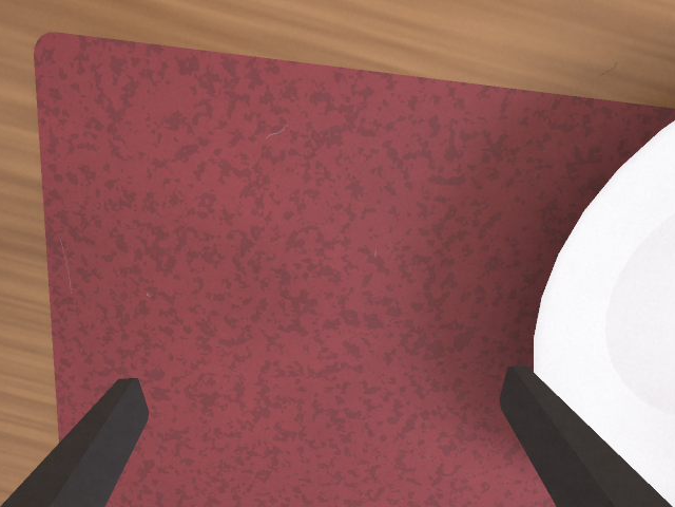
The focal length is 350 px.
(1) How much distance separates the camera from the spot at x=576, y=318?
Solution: 12.5 centimeters
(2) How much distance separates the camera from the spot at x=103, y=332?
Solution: 14.0 centimeters
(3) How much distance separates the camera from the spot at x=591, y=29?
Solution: 11.6 centimeters
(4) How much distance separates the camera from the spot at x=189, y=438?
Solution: 15.2 centimeters
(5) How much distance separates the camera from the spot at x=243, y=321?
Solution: 13.9 centimeters
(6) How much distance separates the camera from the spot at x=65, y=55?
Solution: 11.6 centimeters
